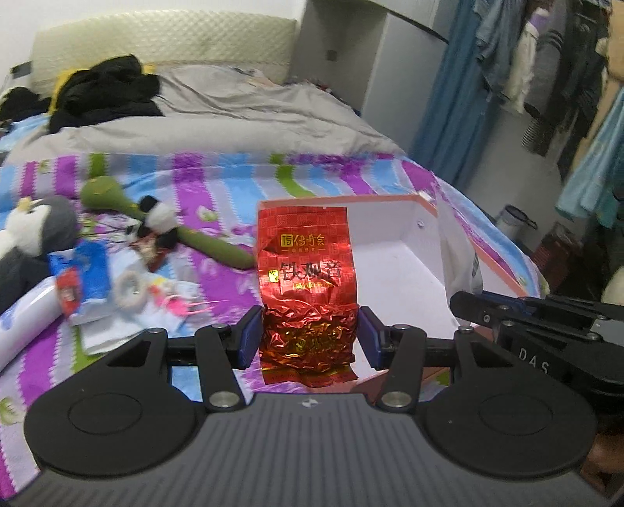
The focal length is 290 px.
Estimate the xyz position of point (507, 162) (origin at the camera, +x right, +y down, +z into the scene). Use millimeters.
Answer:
(1558, -669, 1886)

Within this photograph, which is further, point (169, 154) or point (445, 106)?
point (445, 106)

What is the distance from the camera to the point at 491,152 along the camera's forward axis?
1987 mm

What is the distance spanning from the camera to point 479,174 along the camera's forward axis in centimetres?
213.6

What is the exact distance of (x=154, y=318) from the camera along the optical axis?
357 millimetres

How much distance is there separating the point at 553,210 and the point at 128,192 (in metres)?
2.468

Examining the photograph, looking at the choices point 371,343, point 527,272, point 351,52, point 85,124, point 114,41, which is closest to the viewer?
point 371,343

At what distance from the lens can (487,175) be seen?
6.818 ft

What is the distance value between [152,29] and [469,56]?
2.347 metres

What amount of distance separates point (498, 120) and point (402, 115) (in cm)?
82.3

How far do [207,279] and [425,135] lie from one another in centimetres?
243.9

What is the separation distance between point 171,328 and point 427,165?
8.346ft

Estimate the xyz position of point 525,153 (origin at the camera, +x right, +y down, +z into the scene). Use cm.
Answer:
(164.0, -71.5, 171.9)

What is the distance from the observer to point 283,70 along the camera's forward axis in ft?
6.017

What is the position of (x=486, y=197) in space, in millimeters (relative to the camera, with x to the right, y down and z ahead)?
(1471, -414, 2128)

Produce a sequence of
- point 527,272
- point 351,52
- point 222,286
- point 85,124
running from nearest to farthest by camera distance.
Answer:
point 222,286, point 527,272, point 85,124, point 351,52

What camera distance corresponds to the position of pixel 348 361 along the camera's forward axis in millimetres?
146

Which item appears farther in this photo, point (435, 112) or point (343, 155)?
point (435, 112)

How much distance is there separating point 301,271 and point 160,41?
1.966 meters

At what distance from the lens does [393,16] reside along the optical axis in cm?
147.2

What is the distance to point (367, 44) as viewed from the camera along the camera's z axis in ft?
5.591

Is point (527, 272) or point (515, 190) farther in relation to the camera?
point (515, 190)

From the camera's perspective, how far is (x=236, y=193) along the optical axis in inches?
25.49
